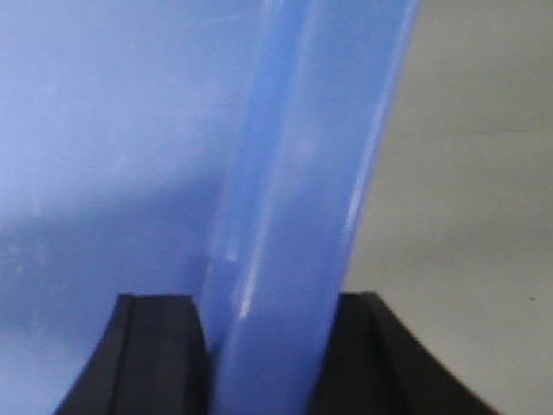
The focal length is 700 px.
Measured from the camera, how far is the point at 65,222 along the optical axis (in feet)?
0.473

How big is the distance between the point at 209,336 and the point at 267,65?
0.056 meters

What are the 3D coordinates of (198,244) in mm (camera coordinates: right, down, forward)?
(-16, 8, 145)

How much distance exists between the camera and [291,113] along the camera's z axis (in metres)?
0.100

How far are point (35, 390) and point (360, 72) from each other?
10.2cm

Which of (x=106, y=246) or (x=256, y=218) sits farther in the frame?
(x=106, y=246)

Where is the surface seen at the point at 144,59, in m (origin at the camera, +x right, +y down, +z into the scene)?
(-0.027, -0.031, 0.141)

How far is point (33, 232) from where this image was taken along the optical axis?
0.470 ft

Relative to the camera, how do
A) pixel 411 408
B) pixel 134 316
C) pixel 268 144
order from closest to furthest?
pixel 411 408 < pixel 134 316 < pixel 268 144

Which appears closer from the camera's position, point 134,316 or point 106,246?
point 134,316

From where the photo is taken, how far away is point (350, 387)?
8.9 centimetres

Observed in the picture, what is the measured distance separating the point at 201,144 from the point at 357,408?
0.239 ft

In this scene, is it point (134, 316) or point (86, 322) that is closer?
point (134, 316)

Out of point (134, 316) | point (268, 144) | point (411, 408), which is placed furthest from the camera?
point (268, 144)

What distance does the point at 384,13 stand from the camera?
3.73 inches

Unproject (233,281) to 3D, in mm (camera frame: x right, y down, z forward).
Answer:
(-8, 13, 124)

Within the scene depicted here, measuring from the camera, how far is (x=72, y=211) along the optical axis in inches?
5.67

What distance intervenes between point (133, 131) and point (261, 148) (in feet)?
0.098

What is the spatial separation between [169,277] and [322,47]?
0.070 meters

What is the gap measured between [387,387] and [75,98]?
3.46 inches

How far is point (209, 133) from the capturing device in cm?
14.2

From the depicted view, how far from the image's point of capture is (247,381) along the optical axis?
3.70 inches

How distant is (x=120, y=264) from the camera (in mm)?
148
